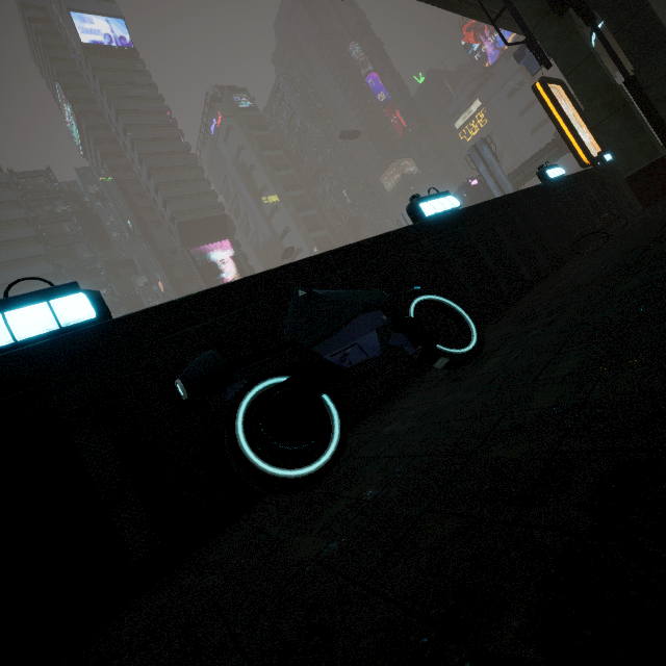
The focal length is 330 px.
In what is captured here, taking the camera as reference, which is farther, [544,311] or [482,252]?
[482,252]

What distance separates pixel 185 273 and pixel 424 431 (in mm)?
65245

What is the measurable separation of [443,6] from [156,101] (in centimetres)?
6742

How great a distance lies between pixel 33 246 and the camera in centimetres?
4669

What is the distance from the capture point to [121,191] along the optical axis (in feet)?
196

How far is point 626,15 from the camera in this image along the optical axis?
8.82 metres

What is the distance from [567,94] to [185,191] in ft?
195

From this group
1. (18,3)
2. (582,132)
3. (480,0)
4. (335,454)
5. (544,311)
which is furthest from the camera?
(18,3)

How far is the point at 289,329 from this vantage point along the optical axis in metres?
3.09

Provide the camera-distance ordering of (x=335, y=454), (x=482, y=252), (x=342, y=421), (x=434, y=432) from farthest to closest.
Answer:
(x=482, y=252)
(x=342, y=421)
(x=335, y=454)
(x=434, y=432)

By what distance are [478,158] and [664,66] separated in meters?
38.0

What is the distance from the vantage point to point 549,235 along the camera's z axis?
7.40 meters

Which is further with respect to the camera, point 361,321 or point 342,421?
point 361,321

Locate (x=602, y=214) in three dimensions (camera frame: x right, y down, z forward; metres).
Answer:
(7.72, -3.39, 9.56)

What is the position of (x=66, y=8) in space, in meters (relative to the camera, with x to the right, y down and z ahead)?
(-45.29, -55.00, 56.50)

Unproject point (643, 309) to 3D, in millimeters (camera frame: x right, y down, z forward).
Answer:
(2203, -166, 2361)

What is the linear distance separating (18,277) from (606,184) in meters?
61.3

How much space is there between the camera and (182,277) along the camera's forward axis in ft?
197

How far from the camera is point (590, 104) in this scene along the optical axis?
993 cm

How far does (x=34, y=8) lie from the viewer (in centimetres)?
6350

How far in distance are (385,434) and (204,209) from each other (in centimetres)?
6597

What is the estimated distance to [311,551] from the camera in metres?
1.66

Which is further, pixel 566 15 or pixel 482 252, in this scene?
pixel 566 15
